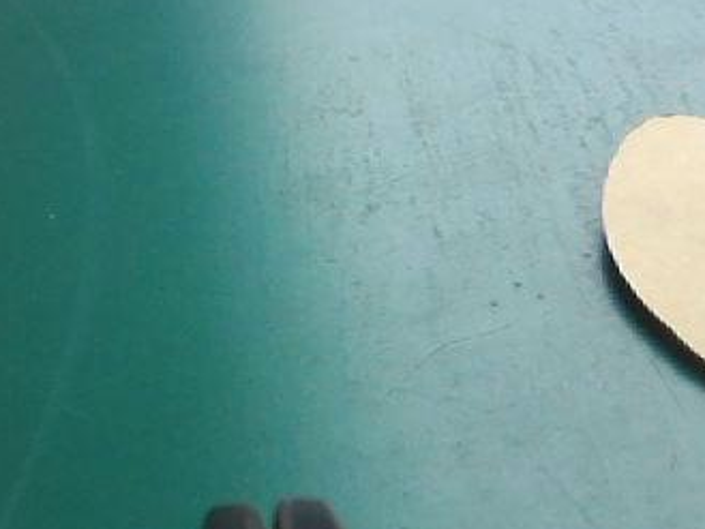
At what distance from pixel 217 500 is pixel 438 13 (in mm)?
327

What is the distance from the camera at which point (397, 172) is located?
18.32 inches

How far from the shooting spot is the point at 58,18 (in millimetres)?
631

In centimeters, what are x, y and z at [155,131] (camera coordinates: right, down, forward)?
(-9.7, -6.6, 51.7)

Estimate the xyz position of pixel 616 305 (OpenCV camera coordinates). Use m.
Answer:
(0.093, 0.015, 0.387)

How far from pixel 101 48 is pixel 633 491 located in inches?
15.72

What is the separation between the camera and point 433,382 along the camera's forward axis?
0.37 m

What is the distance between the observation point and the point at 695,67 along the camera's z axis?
49.9 centimetres

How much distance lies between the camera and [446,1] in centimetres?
58.2

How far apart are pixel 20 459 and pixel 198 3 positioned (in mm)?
343

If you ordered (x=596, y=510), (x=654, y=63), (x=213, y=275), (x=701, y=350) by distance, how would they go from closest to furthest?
(x=596, y=510)
(x=701, y=350)
(x=213, y=275)
(x=654, y=63)

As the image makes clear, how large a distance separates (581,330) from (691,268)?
1.97 inches

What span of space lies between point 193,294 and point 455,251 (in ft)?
0.34

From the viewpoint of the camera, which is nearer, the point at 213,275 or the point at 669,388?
the point at 669,388

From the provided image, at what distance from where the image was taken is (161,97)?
0.54 meters

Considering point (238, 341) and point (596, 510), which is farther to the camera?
point (238, 341)

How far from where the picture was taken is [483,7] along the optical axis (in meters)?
0.57

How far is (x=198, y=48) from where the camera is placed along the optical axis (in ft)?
1.90

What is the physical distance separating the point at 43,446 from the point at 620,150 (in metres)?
0.26

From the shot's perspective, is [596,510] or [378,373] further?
[378,373]

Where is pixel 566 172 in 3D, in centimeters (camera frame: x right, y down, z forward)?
(8.8, -3.8, 45.1)

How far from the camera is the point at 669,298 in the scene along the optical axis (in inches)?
15.17

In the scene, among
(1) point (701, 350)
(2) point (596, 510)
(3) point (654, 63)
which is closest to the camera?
(2) point (596, 510)
